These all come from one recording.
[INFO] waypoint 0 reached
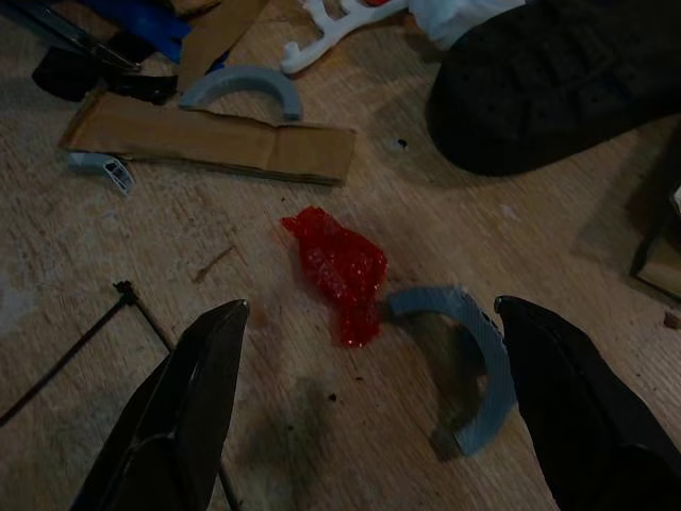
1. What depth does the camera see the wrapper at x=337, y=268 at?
18.8 cm
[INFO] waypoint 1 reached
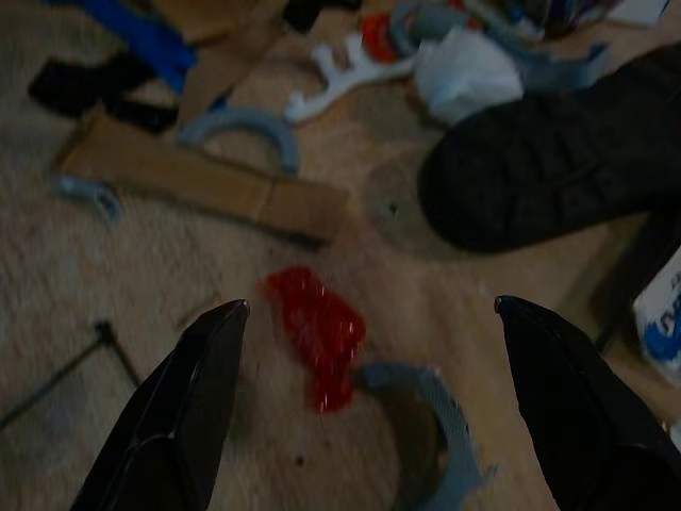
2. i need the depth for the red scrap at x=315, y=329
19.5 cm
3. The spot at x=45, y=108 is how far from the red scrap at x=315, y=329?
19.3 cm
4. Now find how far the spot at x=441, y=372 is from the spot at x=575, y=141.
12.4 cm
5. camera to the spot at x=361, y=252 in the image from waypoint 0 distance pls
19.2 cm
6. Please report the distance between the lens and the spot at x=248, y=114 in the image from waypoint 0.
23.5 cm
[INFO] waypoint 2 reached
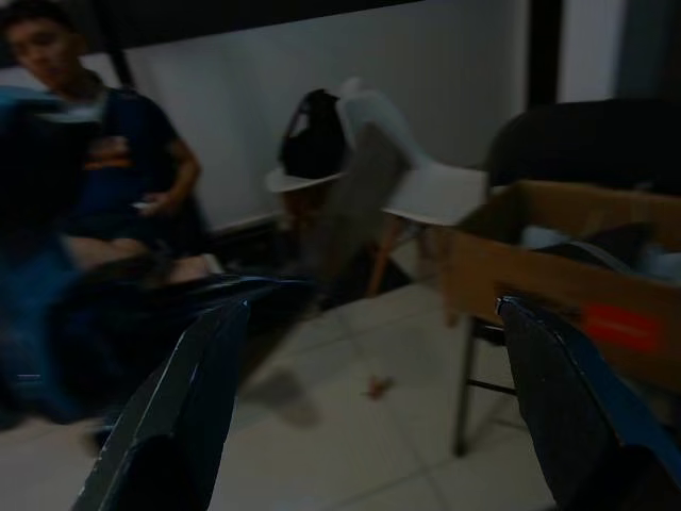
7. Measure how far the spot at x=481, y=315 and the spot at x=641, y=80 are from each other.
60.6 cm
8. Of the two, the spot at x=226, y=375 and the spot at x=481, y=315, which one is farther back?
The spot at x=481, y=315
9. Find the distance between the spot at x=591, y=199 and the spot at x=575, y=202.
2.8 cm
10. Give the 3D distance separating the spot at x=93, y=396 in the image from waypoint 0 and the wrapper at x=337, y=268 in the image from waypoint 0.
11.0 cm
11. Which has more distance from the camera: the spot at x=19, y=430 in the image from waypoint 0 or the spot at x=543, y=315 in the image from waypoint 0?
The spot at x=19, y=430 in the image from waypoint 0
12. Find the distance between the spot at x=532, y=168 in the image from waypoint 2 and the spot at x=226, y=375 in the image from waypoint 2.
96.7 cm
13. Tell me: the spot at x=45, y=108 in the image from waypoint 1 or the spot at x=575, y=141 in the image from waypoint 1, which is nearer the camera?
The spot at x=575, y=141 in the image from waypoint 1
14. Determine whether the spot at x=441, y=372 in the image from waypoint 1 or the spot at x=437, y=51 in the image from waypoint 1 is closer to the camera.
The spot at x=441, y=372 in the image from waypoint 1
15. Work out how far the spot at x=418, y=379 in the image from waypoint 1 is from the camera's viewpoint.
17.5 cm
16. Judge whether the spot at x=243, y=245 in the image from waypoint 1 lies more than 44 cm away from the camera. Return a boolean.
False
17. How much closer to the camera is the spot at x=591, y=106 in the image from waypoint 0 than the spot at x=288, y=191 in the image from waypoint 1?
3.6 cm
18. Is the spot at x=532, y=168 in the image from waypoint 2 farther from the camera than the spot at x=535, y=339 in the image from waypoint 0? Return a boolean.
True
